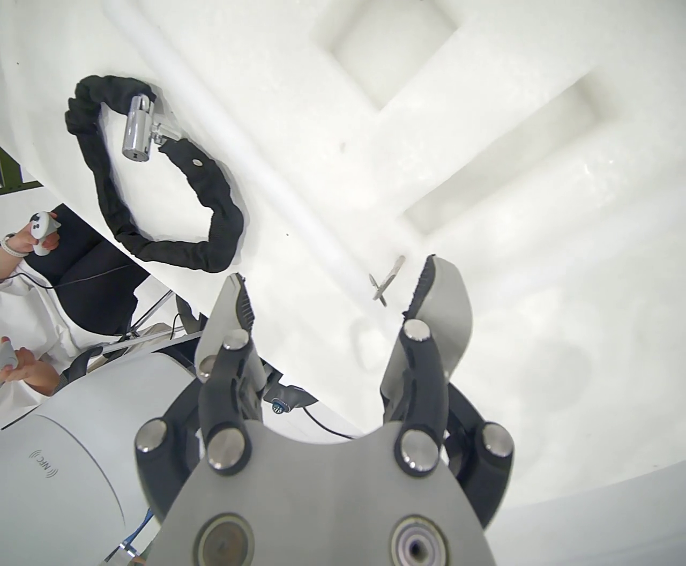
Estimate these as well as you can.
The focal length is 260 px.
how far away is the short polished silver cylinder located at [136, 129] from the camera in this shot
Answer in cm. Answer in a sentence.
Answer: The camera is 19.1 cm from the short polished silver cylinder located at [136, 129].
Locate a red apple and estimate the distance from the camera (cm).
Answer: I don't see the red apple anywhere in the frame.
